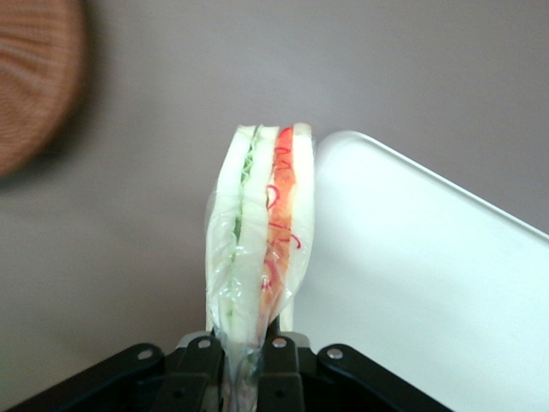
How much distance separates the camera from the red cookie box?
I can't see the red cookie box here.
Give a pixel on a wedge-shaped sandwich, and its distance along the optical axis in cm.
261,249, 14.3 centimetres
